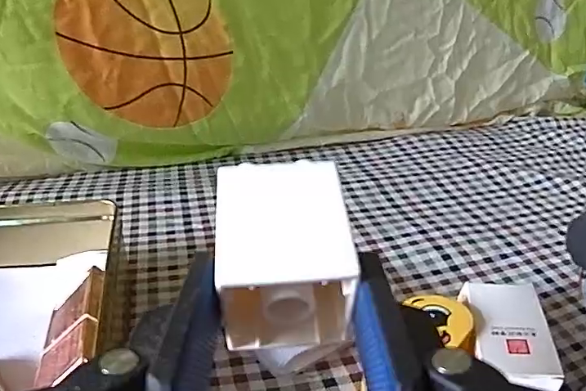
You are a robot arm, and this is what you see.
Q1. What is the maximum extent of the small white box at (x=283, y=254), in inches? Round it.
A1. 2 inches.

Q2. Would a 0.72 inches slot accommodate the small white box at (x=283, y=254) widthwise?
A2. No.

